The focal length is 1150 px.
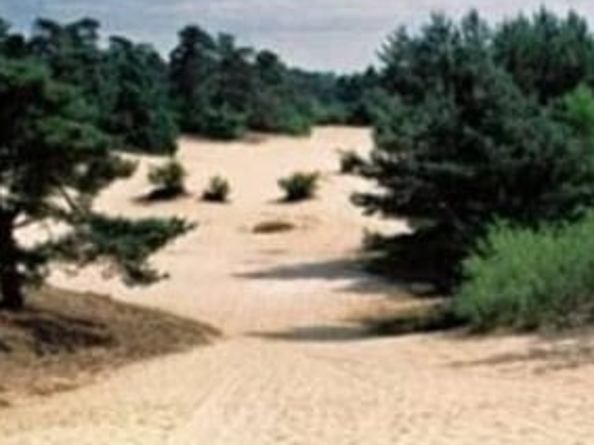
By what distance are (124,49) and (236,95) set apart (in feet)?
26.7

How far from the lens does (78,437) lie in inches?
457

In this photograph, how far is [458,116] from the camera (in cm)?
2519

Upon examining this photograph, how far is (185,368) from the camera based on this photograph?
17.2m

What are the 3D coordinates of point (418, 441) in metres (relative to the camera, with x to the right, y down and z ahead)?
(1.11, 2.01, 10.37)

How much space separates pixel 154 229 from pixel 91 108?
94.3 inches

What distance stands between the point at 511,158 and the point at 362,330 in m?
4.96

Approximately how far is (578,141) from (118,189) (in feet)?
73.5

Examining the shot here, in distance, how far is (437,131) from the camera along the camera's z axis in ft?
82.7

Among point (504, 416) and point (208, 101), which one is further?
point (208, 101)

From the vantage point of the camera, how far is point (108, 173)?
19113 millimetres

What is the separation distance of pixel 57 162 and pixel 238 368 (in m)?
4.46

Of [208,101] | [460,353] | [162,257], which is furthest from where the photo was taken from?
[208,101]

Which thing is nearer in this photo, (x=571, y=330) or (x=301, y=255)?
(x=571, y=330)

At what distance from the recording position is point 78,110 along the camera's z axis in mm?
19270

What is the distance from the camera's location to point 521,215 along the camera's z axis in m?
23.8

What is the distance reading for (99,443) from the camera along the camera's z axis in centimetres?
1107

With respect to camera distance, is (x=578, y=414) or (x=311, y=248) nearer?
(x=578, y=414)

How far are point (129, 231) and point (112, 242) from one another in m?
0.38

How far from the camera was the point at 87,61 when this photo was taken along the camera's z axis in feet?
203

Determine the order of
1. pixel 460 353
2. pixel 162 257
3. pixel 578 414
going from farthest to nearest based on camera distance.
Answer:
pixel 162 257 → pixel 460 353 → pixel 578 414

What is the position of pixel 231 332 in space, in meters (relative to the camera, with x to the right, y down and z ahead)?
(-1.23, 2.11, 22.08)

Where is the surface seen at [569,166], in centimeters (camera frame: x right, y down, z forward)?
(564, -117, 2349)
